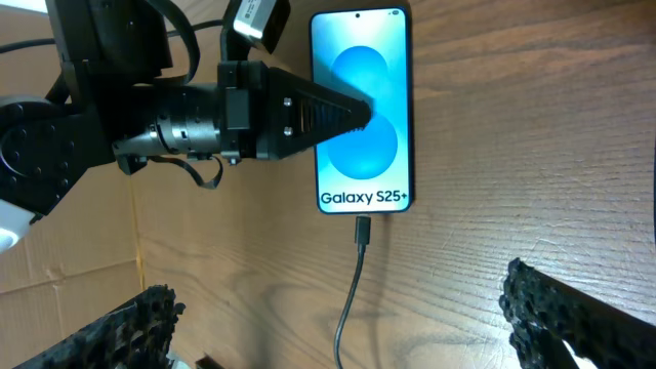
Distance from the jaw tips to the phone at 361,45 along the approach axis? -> around 20.7 centimetres
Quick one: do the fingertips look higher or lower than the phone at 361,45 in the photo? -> lower
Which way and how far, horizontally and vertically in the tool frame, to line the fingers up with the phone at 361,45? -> 2.7 centimetres right and 6.2 centimetres up
